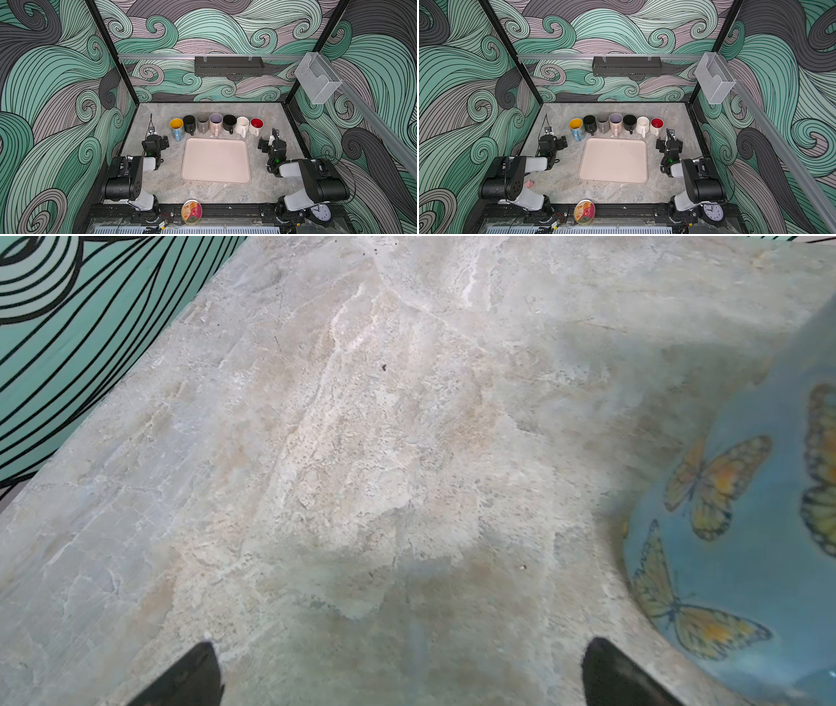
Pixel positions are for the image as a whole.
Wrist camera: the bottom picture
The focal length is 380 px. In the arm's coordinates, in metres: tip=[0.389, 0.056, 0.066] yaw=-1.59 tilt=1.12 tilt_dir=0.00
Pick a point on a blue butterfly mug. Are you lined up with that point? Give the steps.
Blue butterfly mug: pixel (798, 504)
Where the gripper would land, going straight down: (406, 682)
Error right in the image ≈ 0.097 m
Error up in the image ≈ 0.025 m
Image right, in the arm's axes = (cos(yaw), sin(yaw)) = (cos(-1.59), sin(-1.59)) = (-0.019, -1.000)
Image up, in the arm's axes = (-sin(yaw), cos(yaw)) = (1.000, -0.019)
Move = error right × image right + error up × image up = 0.097 × (-0.019, -1.000) + 0.025 × (1.000, -0.019) = (0.023, -0.097) m
Goal = tip + move = (0.389, 0.056) + (0.023, -0.097) = (0.412, -0.041) m
Distance to move = √(0.023² + (-0.097)²) = 0.100 m
Lined up (within 0.02 m)? 0.100 ≥ 0.02, so no
